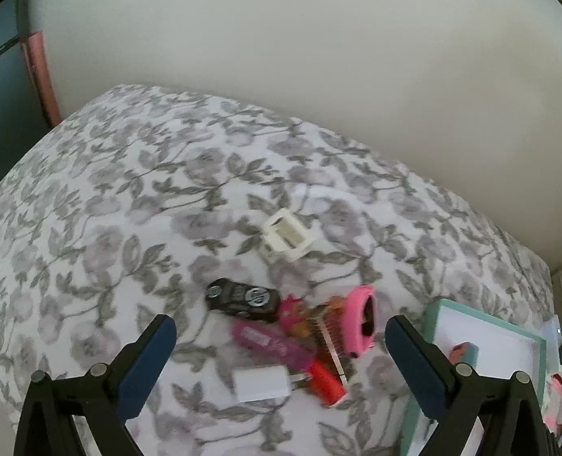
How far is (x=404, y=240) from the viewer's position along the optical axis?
29.6 centimetres

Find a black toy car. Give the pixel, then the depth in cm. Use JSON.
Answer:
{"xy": [243, 300], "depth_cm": 21.4}

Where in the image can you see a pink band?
(358, 326)

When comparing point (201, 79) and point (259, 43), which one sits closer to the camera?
point (259, 43)

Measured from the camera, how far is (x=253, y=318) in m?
0.222

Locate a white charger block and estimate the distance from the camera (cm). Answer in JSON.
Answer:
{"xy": [261, 384], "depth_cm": 16.2}

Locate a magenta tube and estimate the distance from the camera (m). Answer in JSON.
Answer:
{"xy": [268, 342], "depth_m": 0.200}

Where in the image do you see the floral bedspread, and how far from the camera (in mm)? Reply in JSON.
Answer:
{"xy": [118, 219], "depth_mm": 276}

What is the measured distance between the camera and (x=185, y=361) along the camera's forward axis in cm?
19.7

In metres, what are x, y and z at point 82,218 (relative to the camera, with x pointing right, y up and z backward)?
(-0.280, 0.019, -0.270)

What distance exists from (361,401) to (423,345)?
0.171m

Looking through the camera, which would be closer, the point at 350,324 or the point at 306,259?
the point at 350,324

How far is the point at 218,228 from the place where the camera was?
0.283 m

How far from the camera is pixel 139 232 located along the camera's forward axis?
10.60 inches

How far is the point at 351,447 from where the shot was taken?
0.525 ft

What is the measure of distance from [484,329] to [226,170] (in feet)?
1.414

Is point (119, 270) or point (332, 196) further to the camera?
point (332, 196)

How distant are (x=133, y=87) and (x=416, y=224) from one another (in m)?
0.742

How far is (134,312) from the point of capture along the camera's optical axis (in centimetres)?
21.5

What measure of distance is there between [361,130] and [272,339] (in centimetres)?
40.3

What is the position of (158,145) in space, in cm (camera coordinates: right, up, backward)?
(-20.5, 14.4, -36.9)

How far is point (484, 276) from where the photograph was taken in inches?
11.36
